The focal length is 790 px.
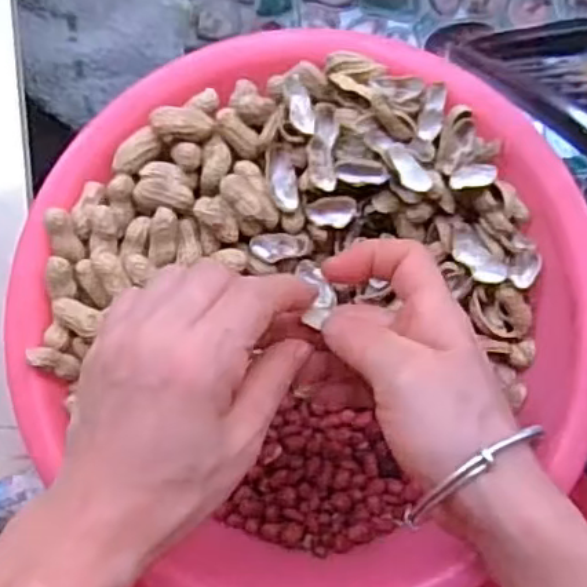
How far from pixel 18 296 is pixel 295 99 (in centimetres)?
15.6

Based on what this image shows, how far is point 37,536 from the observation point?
0.869 ft

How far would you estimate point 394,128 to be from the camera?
35.3cm

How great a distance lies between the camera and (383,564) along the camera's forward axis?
0.359 metres

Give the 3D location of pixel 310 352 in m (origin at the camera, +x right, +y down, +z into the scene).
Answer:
(0.007, 0.025, 0.324)

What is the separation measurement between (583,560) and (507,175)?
182 millimetres

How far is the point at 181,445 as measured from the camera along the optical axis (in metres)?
0.264

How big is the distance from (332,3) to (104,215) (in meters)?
0.619

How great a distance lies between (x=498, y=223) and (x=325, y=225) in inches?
3.15

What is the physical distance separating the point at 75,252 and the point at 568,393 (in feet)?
0.763

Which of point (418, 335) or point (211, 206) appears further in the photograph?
point (211, 206)

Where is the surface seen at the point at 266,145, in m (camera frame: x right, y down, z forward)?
(-0.012, -0.068, 0.370)

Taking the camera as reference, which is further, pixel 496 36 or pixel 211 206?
pixel 496 36

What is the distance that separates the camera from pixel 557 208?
353 millimetres

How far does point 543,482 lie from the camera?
10.50 inches

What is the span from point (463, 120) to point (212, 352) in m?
0.168

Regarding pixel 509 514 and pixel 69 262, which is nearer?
pixel 509 514

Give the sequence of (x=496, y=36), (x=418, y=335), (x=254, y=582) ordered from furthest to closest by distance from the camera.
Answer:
(x=496, y=36), (x=254, y=582), (x=418, y=335)

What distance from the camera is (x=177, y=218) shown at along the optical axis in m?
0.372

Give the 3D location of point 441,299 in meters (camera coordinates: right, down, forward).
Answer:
(0.057, 0.003, 0.300)

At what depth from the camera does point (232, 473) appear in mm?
276

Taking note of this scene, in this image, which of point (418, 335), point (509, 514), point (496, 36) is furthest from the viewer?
point (496, 36)

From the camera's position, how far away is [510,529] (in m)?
0.260
